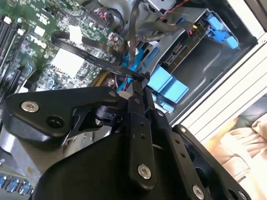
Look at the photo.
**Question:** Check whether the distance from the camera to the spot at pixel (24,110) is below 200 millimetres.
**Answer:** yes

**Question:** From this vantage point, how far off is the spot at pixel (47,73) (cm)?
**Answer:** 30.5 centimetres

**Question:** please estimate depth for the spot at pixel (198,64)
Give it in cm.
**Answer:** 24.0 centimetres

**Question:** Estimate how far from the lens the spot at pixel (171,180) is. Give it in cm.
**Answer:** 7.3 centimetres

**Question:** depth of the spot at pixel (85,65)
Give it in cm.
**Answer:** 30.8 centimetres

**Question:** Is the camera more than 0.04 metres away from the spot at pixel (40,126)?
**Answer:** yes

